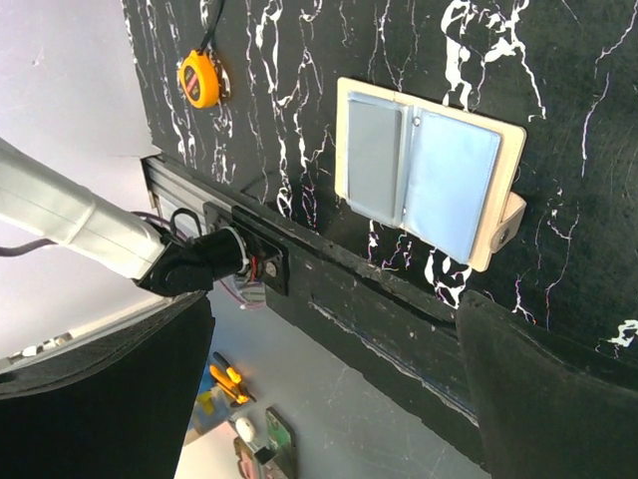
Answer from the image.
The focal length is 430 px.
Of the surface at column 547, row 295 and the surface at column 287, row 217, the more distant from the viewpoint is the surface at column 287, row 217.
The camera's distance to the surface at column 553, row 257 comes out to 263 mm.
In camera coordinates, the surface at column 634, row 183 has a depth of 216 mm.
As the crow flies, the surface at column 450, row 431 to the surface at column 287, row 217 is 274 mm.
The surface at column 395, row 94 is at a depth of 311 mm.
Of the surface at column 450, row 431 and the surface at column 130, row 40, the camera is closer to the surface at column 450, row 431.
The vector from the surface at column 547, row 295 to the surface at column 130, row 40 has a length of 674 mm.
Measured point to point, the surface at column 553, row 257 and the surface at column 634, row 183 are 65 mm apart.
